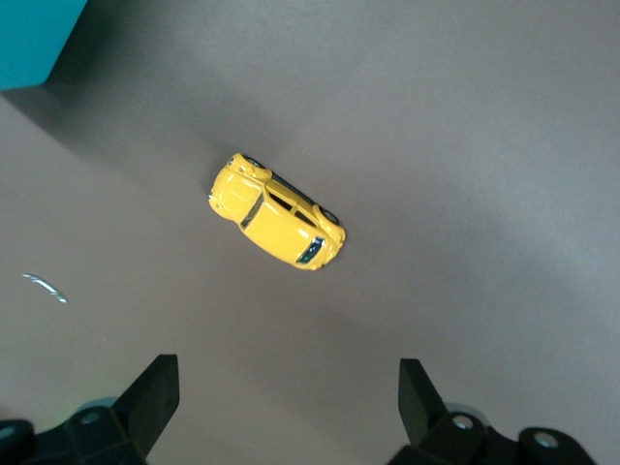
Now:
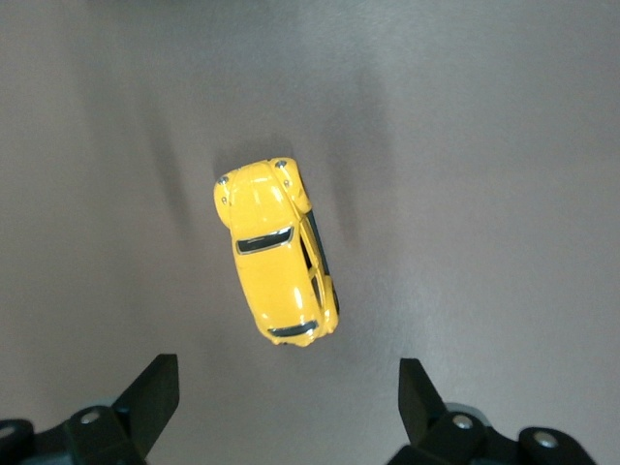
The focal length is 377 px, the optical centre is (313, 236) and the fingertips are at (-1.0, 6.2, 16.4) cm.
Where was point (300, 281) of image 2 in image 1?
[288, 220]
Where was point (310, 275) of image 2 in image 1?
[293, 213]
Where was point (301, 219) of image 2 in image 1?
[266, 183]
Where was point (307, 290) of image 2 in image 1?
[297, 222]
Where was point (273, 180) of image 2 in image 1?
[235, 174]
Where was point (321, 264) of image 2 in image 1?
[301, 200]
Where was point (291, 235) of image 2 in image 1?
[264, 197]
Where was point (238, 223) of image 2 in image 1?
[233, 212]
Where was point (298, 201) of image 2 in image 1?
[258, 175]
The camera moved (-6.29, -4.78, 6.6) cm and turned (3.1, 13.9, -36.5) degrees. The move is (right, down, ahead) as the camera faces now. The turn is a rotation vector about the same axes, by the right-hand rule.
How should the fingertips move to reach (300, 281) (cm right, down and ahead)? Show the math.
In image 1: (288, 220)
Lens distortion: small
Corrected for the turn = (288, 220) rotated by (-3.1, -13.9, 36.5) degrees = (208, 198)
Shift in x = 208 - 300 = -92 px
Pixels from centre = 208 - 313 = -105 px
Depth = (focal length * move right - pixels from centre * move ahead) / shift = (377 * (-6.29) - (-105) * 6.6) / (-92) = (-2371.33 - (-693)) / (-92) = -1678.33 / (-92) = 18.2 cm
Right of the camera = (x - centre x) * depth / focal length = (300 - 313) * 18.2 / 377 = -0.6 cm
Down from the camera = (y - centre y) * depth / focal length = (281 - 236) * 18.2 / 377 = 2.2 cm
From the fingertips = (right, down, depth) - fingertips = (-0.6, 2.2, 18.2) - (-1.0, 6.2, 16.4) = (0.4, -4.0, 1.8) cm
Is that point where the fingertips would close? no
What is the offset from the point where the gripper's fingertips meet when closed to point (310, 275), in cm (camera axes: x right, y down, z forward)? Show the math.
In image 1: (293, 213)
Lens distortion: small
Corrected for the turn = (293, 213) rotated by (-3.1, -13.9, 36.5) degrees = (217, 195)
Shift in x = 217 - 310 = -93 px
Pixels from centre = 217 - 313 = -96 px
Depth = (focal length * move right - pixels from centre * move ahead) / shift = (377 * (-6.29) - (-96) * 6.6) / (-93) = (-2371.33 - (-633.6)) / (-93) = -1737.73 / (-93) = 18.7 cm
Right of the camera = (x - centre x) * depth / focal length = (310 - 313) * 18.7 / 377 = -0.1 cm
Down from the camera = (y - centre y) * depth / focal length = (275 - 236) * 18.7 / 377 = 1.9 cm
From the fingertips = (right, down, depth) - fingertips = (-0.1, 1.9, 18.7) - (-1.0, 6.2, 16.4) = (0.9, -4.3, 2.3) cm
Is that point where the fingertips would close? no
